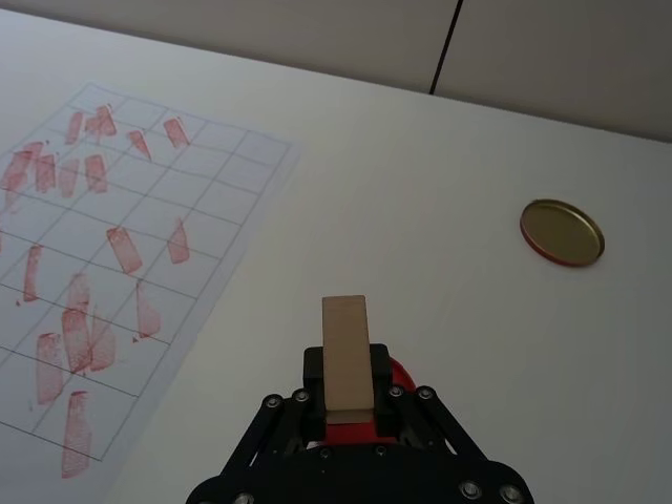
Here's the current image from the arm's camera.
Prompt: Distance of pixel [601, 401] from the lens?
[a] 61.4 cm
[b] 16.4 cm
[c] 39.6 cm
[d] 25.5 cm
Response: d

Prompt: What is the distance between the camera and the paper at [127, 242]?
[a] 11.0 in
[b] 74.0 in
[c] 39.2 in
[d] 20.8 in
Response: a

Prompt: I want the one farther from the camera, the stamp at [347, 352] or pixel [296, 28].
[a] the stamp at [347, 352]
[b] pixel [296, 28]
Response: b

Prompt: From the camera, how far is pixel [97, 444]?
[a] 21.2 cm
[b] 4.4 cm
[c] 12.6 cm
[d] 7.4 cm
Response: a

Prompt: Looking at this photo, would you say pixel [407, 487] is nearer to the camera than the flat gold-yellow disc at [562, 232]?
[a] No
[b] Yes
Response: b

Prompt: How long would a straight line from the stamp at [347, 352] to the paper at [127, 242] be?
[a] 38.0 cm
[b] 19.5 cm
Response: b

